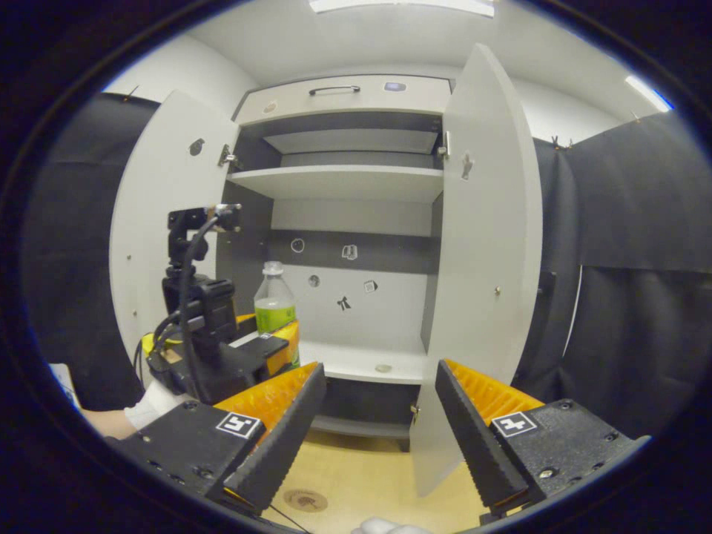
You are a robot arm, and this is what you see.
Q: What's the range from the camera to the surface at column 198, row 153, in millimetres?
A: 333 millimetres
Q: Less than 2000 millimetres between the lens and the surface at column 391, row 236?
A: Yes
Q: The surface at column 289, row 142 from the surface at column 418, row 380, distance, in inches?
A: 30 inches
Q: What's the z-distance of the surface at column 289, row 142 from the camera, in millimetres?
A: 581 millimetres
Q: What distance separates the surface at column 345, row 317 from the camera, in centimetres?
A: 72 centimetres
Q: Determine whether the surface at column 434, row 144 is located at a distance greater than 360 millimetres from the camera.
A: Yes
